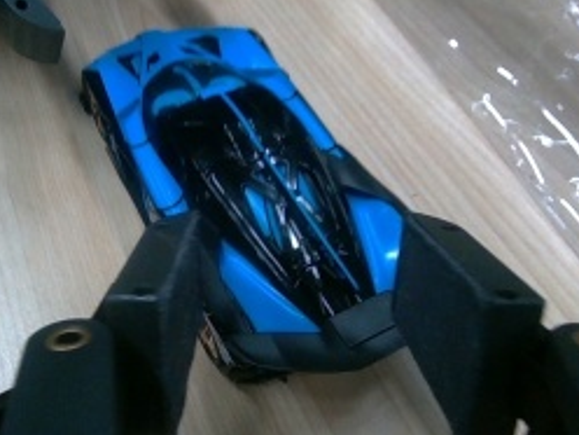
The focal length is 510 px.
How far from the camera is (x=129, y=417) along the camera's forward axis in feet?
0.236

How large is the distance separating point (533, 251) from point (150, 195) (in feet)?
0.421

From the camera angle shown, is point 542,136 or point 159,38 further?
point 542,136

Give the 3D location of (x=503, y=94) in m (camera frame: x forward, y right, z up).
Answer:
(0.227, 0.091, 0.053)

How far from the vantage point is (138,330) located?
6.9cm

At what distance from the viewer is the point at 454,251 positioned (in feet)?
0.277

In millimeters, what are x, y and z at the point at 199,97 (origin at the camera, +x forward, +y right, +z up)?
(161, -29, 38)

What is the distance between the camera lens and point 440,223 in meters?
0.096

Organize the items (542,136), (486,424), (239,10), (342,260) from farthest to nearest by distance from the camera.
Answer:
(239,10) > (542,136) > (342,260) > (486,424)

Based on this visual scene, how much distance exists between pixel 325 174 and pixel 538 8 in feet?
0.642

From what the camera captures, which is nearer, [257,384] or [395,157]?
[257,384]

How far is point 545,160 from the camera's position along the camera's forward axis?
20.6 centimetres

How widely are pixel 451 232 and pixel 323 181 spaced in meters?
0.058

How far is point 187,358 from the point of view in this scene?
85 millimetres

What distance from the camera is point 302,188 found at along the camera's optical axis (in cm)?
14.2

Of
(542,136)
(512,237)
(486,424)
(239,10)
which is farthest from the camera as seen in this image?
(239,10)

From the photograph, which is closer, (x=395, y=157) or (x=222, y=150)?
(x=222, y=150)

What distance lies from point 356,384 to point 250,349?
0.150 feet

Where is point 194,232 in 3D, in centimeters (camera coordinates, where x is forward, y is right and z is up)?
(9.3, -1.8, -0.3)

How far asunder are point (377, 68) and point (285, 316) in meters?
0.143

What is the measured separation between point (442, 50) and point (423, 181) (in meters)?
0.084

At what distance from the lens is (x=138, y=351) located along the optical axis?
7.0 centimetres

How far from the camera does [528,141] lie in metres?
0.211
